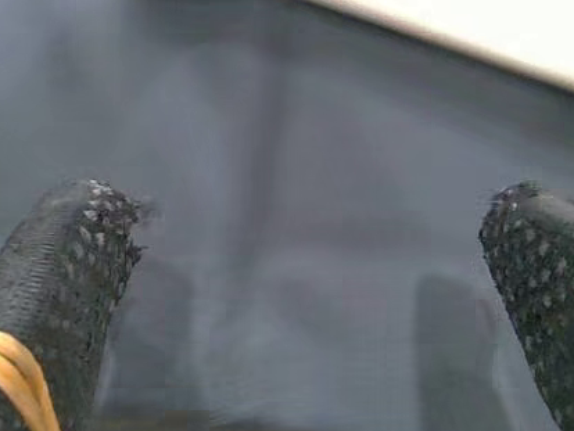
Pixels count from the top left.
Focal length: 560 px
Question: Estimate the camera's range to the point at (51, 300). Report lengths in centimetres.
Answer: 6.7 cm or so.

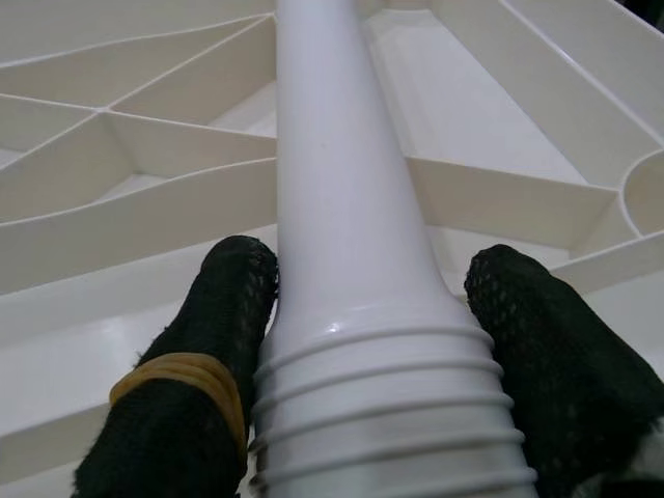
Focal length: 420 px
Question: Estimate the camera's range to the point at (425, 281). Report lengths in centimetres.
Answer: 8.1 cm or so.

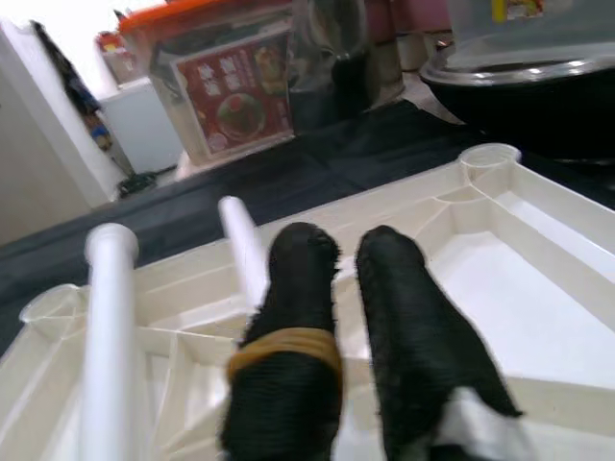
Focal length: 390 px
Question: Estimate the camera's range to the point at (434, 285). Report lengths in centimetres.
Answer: 7.6 cm or so.

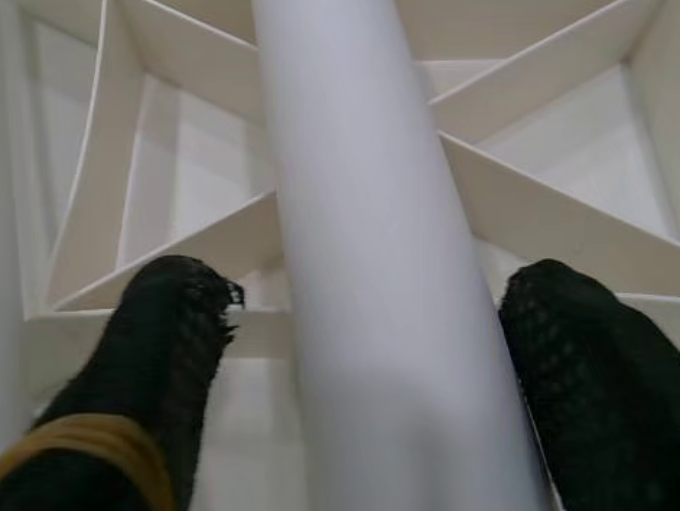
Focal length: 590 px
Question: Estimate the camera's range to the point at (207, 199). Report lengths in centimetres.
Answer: 18.3 cm or so.

